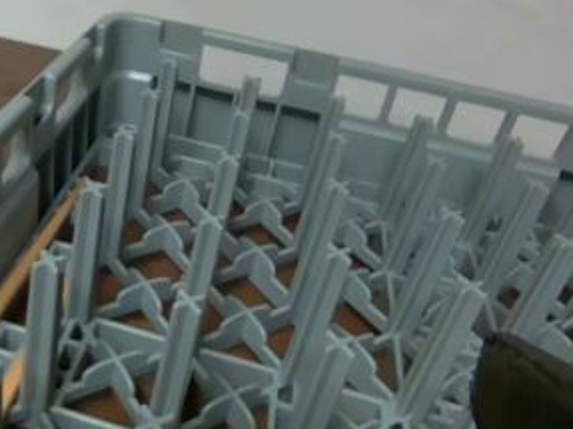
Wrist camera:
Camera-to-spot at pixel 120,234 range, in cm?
34.4
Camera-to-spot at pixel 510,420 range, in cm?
9.7
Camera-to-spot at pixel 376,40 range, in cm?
59.1
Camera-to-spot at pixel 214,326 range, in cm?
33.9
